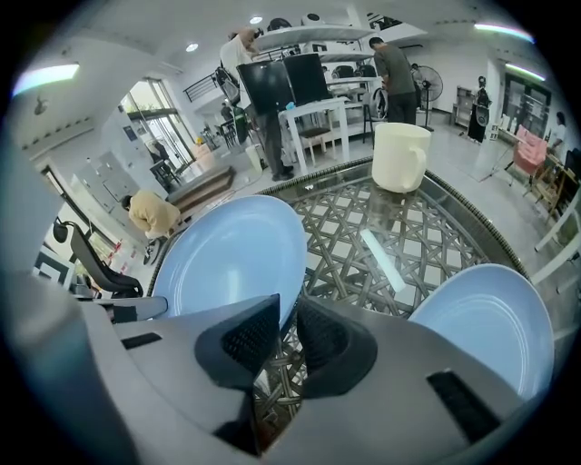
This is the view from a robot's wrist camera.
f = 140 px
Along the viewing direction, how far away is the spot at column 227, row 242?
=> 19.4 centimetres, roughly.
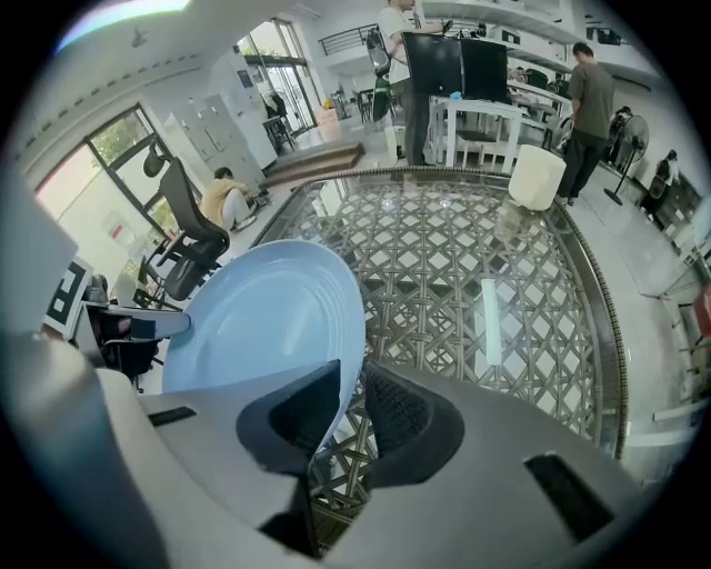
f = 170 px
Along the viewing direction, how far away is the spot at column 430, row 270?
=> 20.3 centimetres, roughly.
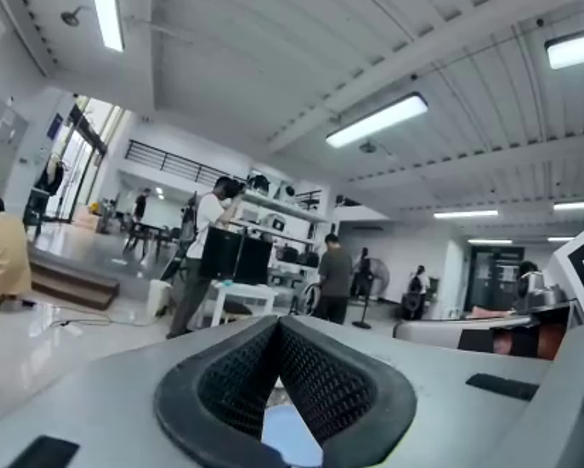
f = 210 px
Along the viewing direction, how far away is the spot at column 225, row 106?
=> 250.9 centimetres, roughly.
